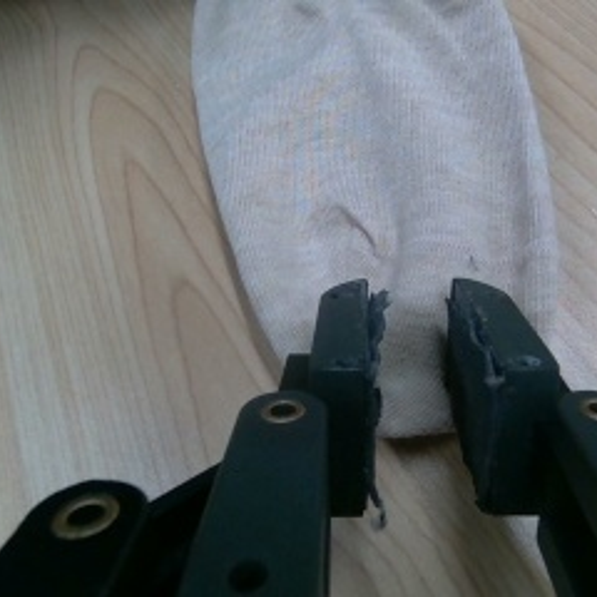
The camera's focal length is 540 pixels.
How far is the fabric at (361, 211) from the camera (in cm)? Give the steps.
Physical span: about 7.5 cm
Edges: (228, 227), (549, 190)
Span in pixels = sqrt((549 - 228)^2 + (227 - 190)^2) = 323 px
Depth = focal length * physical span / span in pixels = 540 * 7.5 / 323 = 12.5 cm
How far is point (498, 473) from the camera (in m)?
0.08
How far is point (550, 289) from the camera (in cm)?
11.3
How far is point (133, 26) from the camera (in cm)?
19.3
